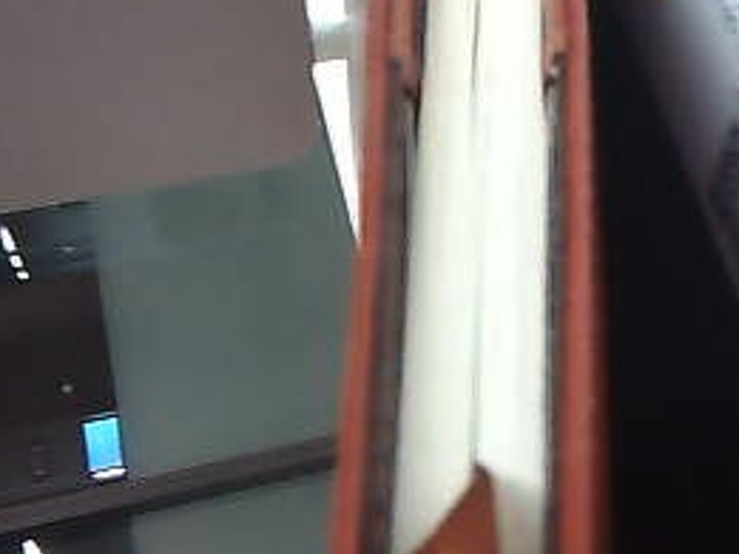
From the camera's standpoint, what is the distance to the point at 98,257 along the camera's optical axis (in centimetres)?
335.4

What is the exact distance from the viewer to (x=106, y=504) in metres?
2.947

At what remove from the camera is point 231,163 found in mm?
819

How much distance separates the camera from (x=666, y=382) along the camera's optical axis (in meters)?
0.193

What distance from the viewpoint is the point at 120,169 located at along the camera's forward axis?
80.2 centimetres

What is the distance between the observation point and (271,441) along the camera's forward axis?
298.9 centimetres

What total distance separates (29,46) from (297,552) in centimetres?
224.2

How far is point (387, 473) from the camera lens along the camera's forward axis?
87mm

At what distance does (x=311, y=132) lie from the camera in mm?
810

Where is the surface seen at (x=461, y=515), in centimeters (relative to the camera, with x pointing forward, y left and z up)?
(8.2, -0.6, -1.5)

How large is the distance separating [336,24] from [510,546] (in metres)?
0.697

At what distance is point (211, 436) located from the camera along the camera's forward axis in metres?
3.027

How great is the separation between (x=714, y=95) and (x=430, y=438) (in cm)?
8.4

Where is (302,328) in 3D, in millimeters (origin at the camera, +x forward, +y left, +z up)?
(3131, 155, -121)

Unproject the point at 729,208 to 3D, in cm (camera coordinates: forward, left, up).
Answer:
(15.6, -4.4, 0.9)
